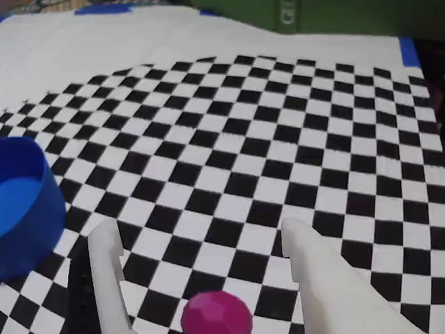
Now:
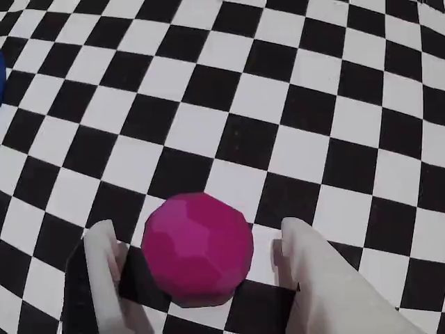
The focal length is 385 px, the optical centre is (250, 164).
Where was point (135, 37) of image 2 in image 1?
[170, 195]
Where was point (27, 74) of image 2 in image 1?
[86, 210]
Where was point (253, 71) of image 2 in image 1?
[252, 221]
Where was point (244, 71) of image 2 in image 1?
[246, 221]
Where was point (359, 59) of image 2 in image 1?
[327, 208]
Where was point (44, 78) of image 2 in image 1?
[101, 215]
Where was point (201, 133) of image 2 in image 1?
[218, 261]
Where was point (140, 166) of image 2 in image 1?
[177, 280]
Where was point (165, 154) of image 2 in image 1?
[194, 274]
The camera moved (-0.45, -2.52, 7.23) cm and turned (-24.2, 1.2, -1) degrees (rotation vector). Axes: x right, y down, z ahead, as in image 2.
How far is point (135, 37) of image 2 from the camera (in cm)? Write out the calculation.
Match in image 1: (170, 195)
Lens distortion: too large to triangulate
Depth ≈ 16.3 cm
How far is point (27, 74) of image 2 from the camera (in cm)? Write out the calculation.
Match in image 1: (86, 210)
Lens distortion: too large to triangulate
Depth ≈ 15.5 cm
